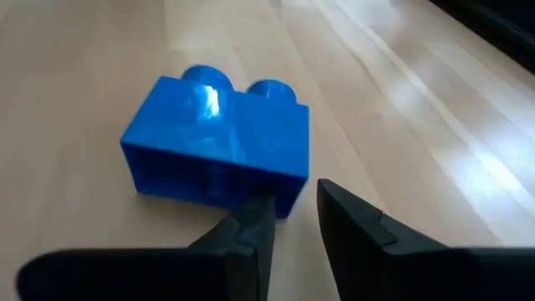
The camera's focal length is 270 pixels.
Operator: Jaw opening for the blue block?
Robot: Best guess: 63 mm.
Operator: If I'm looking through this camera, how far away is the blue block?
Robot: It's about 94 mm away.
